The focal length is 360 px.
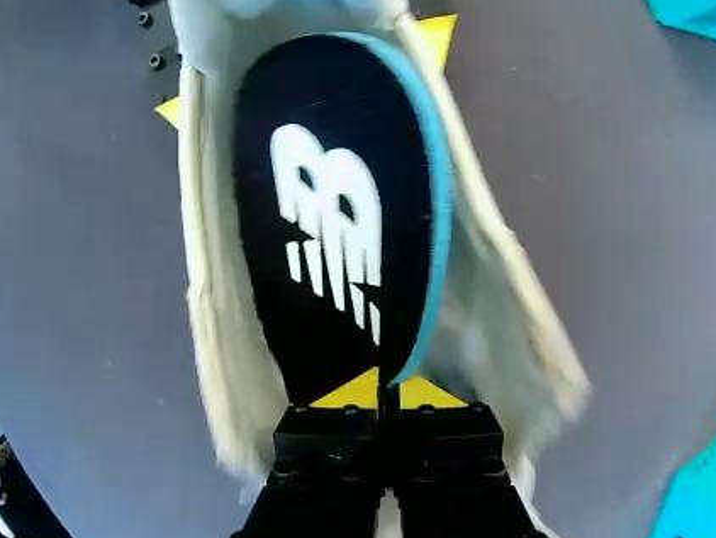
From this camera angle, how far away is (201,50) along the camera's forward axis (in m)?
0.067

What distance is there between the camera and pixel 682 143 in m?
0.157

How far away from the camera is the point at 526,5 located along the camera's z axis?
14.6cm

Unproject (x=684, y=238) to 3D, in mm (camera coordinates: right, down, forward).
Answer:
(223, -15, 168)

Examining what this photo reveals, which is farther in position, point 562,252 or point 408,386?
point 562,252

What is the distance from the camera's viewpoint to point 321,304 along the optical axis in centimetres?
11.3

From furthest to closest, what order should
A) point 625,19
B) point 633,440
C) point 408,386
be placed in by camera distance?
point 633,440, point 625,19, point 408,386

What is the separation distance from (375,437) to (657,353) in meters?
0.231

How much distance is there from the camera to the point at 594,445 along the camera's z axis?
192 millimetres

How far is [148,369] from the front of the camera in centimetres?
17.9

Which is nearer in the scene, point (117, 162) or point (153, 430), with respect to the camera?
point (117, 162)

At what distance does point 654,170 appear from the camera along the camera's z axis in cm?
16.1

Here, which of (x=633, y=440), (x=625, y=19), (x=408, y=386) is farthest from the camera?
(x=633, y=440)

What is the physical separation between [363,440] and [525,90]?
0.177 m

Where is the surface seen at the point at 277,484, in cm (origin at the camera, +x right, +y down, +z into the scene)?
(-1.9, 4.9, 6.9)

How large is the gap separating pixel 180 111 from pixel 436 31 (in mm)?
96

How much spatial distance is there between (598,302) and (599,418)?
0.088 metres

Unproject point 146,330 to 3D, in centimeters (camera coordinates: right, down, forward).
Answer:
(-12.0, 3.6, 17.6)

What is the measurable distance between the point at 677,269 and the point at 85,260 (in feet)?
1.252

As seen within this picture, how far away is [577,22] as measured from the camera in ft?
0.481

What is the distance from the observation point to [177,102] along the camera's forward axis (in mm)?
110

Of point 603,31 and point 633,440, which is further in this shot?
point 633,440

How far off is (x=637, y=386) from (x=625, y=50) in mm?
231
